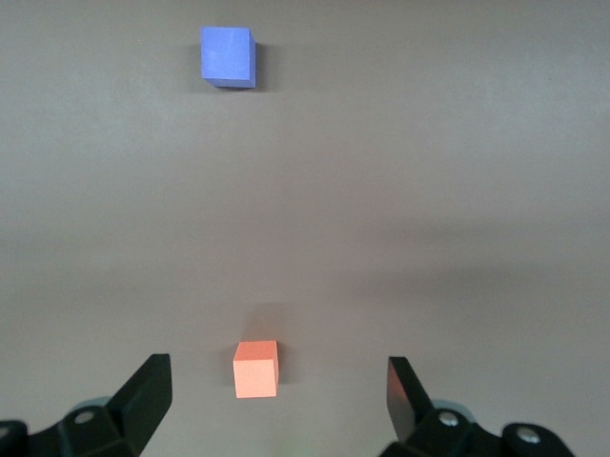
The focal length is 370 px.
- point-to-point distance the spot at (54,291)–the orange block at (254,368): 34 cm
